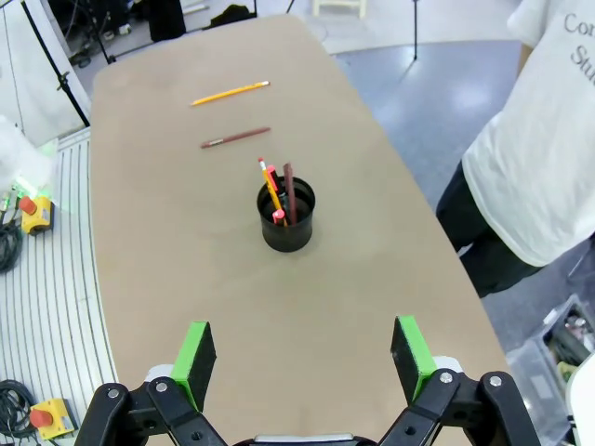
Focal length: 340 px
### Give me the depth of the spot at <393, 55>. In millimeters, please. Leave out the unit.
2177

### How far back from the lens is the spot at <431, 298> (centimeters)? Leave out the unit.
50.9

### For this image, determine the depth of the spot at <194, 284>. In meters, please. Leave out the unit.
0.519

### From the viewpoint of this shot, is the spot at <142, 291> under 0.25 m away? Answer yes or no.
No.

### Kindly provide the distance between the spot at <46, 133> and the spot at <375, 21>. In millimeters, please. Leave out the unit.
2582

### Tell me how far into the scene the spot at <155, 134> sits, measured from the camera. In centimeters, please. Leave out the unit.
65.0

